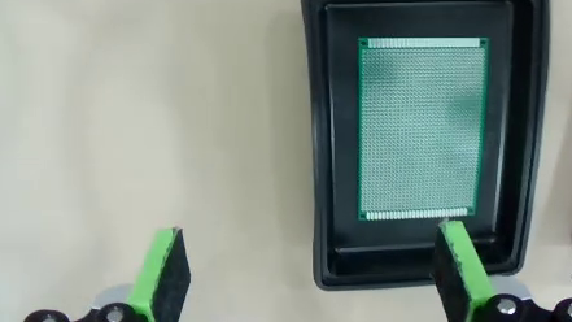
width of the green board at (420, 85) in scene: 8.1 centimeters
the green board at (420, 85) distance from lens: 28.0 centimeters
